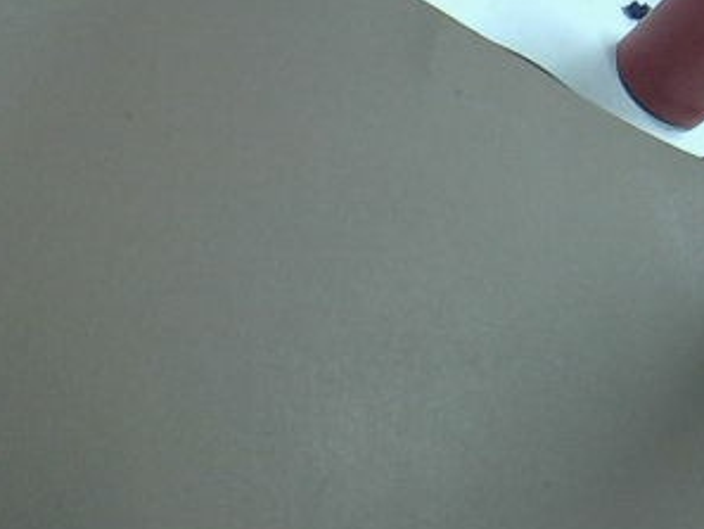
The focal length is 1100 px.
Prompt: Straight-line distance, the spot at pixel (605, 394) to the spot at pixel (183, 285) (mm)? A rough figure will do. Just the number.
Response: 137

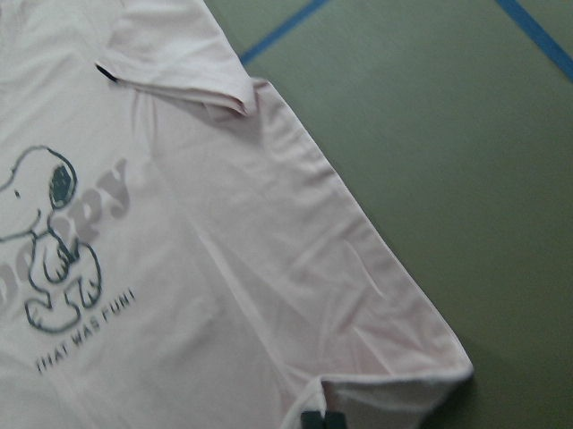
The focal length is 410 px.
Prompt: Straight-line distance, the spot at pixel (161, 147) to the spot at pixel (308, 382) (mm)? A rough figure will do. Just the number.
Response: 221

